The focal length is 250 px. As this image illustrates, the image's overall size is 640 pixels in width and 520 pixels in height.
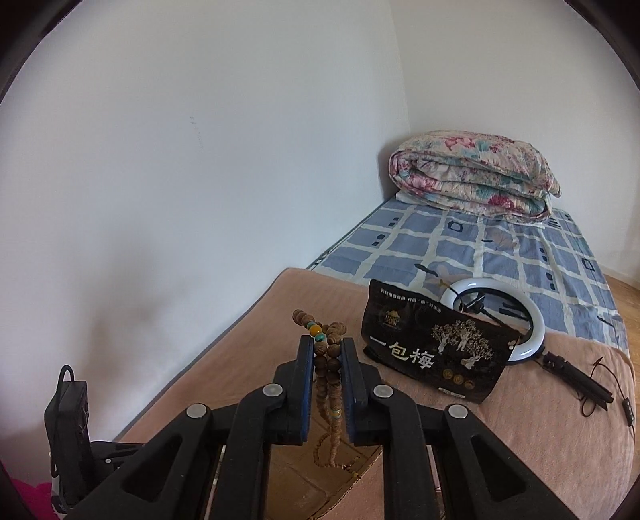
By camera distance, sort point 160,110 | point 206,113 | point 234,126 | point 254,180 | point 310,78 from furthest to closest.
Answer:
point 310,78
point 254,180
point 234,126
point 206,113
point 160,110

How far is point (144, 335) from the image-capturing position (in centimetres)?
36.1

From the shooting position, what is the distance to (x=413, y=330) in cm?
33.2

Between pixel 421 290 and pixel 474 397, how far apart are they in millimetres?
300

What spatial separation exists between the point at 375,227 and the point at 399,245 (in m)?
0.159

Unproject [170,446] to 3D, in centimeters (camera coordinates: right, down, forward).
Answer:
(-4.3, 5.1, 4.4)

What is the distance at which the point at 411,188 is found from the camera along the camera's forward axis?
956mm

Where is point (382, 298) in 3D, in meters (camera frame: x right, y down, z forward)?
(0.094, 0.057, 0.359)

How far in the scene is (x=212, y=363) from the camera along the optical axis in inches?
17.16

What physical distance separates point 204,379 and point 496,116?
64.16 inches

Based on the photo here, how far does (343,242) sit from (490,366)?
2.002 feet

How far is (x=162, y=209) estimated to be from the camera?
1.175ft

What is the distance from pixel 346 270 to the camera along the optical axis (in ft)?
2.198

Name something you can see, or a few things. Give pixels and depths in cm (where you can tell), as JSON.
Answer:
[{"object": "folded floral quilt", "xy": [473, 180], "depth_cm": 80.7}, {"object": "ring light", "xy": [521, 317]}, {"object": "long brown wooden bead necklace", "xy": [329, 361]}]

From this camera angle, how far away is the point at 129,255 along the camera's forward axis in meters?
0.321

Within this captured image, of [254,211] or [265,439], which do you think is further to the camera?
[254,211]

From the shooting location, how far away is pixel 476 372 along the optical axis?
26.9cm

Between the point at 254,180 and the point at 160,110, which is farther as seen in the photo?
the point at 254,180
